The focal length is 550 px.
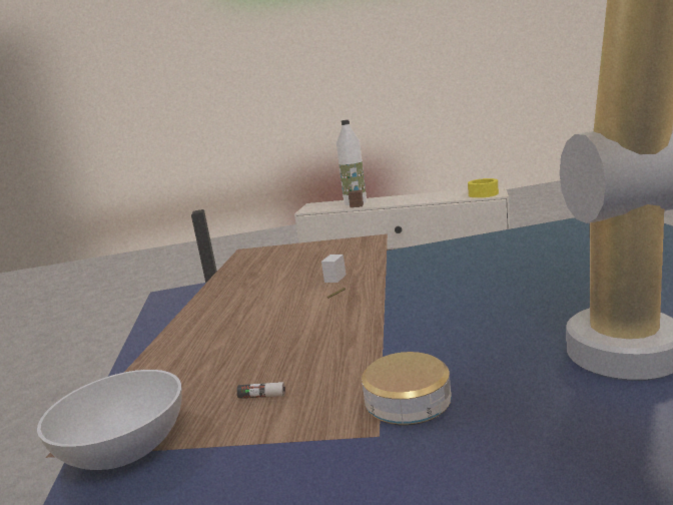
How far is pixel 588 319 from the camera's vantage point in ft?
1.919

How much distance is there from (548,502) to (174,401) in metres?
0.326

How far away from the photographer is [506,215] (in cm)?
188.8

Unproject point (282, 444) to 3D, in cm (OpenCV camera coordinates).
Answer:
(-4.9, 17.6, 50.8)

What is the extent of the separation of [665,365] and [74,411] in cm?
57.4

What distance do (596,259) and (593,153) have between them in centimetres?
10.9

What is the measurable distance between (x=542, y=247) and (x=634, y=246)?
1.429 feet

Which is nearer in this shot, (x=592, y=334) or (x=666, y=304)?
(x=592, y=334)

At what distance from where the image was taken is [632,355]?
51.4 cm

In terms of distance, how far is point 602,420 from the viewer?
47.6 centimetres

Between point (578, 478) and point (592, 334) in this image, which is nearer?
point (578, 478)

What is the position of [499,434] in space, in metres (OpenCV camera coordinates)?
(0.142, 0.158, 0.478)

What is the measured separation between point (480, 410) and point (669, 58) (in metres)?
0.341

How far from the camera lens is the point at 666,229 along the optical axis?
0.937 metres

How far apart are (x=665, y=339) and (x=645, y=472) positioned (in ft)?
0.534

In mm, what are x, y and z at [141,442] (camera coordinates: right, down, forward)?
(-169, 165, 484)

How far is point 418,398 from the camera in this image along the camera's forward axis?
496 millimetres

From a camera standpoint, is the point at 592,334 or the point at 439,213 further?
the point at 439,213

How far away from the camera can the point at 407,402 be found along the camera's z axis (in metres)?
0.497

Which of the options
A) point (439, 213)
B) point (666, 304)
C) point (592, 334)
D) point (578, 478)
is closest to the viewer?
point (578, 478)

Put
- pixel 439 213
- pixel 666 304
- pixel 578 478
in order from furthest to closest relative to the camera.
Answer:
pixel 439 213
pixel 666 304
pixel 578 478

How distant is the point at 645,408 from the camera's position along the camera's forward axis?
48.3cm

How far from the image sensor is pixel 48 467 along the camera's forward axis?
209.3 cm
